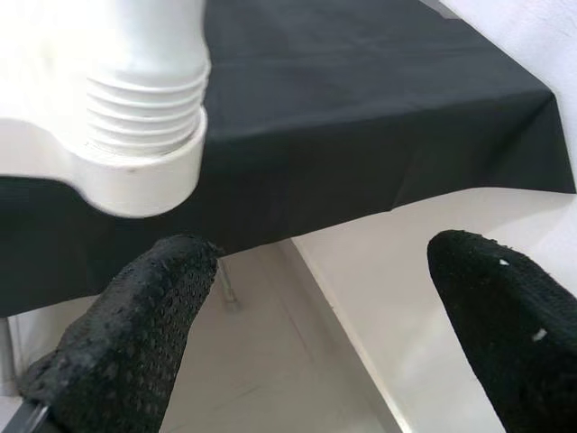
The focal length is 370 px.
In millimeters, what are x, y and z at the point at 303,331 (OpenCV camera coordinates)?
(31, 259, 854)

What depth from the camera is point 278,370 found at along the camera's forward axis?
2.648 ft

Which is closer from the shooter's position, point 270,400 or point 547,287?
point 547,287

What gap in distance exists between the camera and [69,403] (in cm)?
5.1

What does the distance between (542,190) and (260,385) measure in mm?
648

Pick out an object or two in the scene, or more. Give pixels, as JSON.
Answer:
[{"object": "threaded socket", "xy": [140, 135]}]

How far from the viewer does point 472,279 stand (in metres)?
0.080

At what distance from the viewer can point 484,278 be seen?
75 millimetres

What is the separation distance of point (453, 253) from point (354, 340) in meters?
0.808

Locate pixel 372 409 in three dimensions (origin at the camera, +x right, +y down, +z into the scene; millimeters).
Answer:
(183, 418, 811)

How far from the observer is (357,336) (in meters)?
0.828

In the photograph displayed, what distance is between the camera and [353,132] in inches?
11.10

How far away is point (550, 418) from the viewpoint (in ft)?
0.194

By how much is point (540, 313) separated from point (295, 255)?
87.3cm

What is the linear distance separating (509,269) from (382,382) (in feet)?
2.676

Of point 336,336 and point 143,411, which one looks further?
point 336,336

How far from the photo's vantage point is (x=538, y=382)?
0.061 metres
